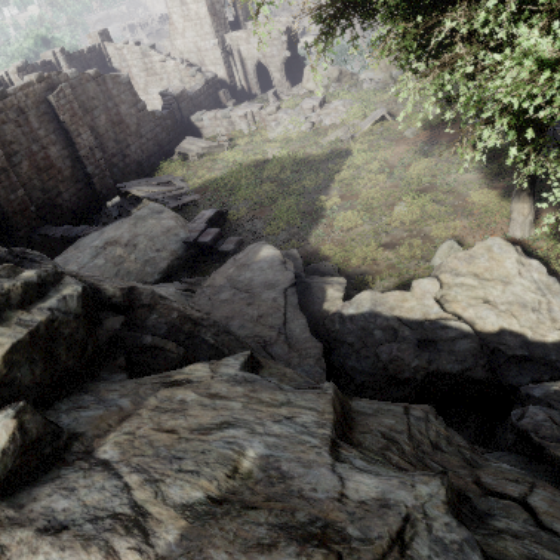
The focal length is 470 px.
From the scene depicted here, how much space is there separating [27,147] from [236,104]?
709 inches

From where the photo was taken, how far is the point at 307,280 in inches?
508

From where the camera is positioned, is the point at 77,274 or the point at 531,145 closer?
the point at 531,145

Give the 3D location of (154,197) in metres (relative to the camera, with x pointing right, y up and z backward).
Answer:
(-6.05, 4.05, -22.45)

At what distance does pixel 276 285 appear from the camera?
40.5 feet

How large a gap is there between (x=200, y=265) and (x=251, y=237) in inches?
87.0

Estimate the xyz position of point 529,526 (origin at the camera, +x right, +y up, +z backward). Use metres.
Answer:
(1.70, -1.66, -3.48)

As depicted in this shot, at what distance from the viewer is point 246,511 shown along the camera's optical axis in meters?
3.20

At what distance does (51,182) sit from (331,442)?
23754 millimetres

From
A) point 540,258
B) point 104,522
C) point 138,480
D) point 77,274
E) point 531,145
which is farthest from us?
point 540,258

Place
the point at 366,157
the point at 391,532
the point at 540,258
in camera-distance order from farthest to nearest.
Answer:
1. the point at 366,157
2. the point at 540,258
3. the point at 391,532

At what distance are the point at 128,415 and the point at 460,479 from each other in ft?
10.3

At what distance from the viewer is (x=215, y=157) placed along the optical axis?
90.5 feet

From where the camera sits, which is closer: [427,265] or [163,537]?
[163,537]

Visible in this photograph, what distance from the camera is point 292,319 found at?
10.9m

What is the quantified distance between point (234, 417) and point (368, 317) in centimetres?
609

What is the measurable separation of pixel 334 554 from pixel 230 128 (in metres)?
30.8

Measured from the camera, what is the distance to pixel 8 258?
9514 millimetres

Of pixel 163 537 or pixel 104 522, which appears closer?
pixel 163 537

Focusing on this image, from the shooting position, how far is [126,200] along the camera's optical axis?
79.6ft

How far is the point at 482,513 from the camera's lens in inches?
142

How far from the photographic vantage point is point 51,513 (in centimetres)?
348

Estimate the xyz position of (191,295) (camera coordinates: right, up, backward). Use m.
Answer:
(-2.50, -0.37, -13.50)
